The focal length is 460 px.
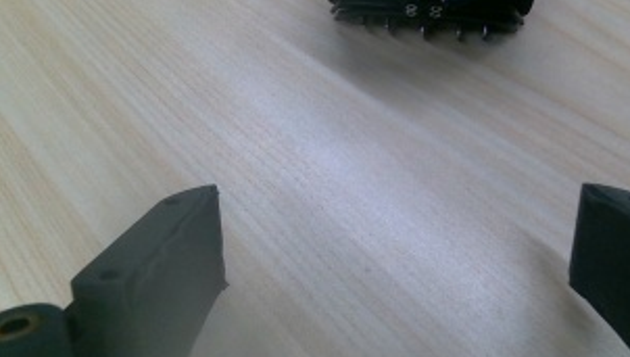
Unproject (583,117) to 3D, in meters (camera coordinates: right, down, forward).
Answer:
(0.076, -0.017, 0.122)

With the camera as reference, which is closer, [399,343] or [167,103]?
[399,343]

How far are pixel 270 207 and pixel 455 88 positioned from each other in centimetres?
6.6

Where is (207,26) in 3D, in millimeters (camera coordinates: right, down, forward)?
(-37, -53, 163)

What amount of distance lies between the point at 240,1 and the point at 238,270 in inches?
3.93

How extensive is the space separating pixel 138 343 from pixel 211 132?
0.278 feet

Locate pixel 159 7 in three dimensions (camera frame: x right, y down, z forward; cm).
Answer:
(-5.6, -6.3, 17.2)

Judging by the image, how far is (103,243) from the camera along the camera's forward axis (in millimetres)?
130

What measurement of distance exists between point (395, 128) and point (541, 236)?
0.163 feet

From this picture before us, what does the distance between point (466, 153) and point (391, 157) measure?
0.021 m

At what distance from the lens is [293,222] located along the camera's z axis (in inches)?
4.85

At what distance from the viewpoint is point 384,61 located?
0.143 m

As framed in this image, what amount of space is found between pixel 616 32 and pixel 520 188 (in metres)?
0.065

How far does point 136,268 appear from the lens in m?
0.066

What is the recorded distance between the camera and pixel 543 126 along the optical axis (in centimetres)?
12.3

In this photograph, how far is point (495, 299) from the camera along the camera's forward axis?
10.5 centimetres

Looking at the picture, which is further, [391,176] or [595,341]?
[391,176]

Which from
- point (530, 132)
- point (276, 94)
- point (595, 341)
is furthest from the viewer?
point (276, 94)

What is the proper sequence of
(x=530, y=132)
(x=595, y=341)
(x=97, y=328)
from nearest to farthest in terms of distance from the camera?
(x=97, y=328) < (x=595, y=341) < (x=530, y=132)

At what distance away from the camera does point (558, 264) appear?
106 mm

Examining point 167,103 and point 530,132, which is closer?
point 530,132

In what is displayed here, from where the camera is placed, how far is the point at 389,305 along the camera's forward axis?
10.9cm

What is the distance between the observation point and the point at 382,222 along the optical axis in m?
0.119
